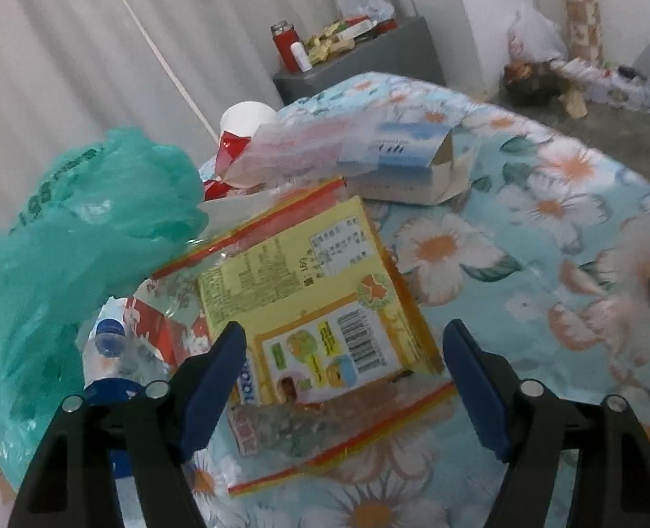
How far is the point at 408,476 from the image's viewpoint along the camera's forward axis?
117mm

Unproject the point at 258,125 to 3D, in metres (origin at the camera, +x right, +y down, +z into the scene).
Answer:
(-0.066, -0.133, 0.289)

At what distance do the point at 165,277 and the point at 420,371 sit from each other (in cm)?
16.1

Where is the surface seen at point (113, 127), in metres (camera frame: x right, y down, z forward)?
(-0.749, -0.459, 0.878)

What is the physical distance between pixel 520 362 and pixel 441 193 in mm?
119

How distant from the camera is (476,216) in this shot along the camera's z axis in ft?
0.594

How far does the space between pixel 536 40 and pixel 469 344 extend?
4.994 feet

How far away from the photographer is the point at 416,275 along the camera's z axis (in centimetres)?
17.6

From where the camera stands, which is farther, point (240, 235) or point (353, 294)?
point (240, 235)

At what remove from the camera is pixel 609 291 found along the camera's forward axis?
4.77 inches

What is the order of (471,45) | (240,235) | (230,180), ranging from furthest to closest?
1. (471,45)
2. (230,180)
3. (240,235)

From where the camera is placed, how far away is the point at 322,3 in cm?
101.3

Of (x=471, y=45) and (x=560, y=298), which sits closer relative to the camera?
(x=560, y=298)

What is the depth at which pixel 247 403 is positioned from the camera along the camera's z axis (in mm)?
128

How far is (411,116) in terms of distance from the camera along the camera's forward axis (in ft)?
0.990

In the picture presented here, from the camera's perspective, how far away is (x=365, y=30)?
3.015 feet

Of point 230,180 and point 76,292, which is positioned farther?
point 230,180

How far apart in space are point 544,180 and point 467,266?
0.097m

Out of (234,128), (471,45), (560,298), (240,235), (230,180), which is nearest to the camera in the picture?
(560,298)

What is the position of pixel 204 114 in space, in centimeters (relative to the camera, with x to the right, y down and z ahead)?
(-42.5, -50.8, 97.7)

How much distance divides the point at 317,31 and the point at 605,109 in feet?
3.931

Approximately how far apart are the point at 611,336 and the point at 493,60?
1.401m

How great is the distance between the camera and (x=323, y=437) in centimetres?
13.4
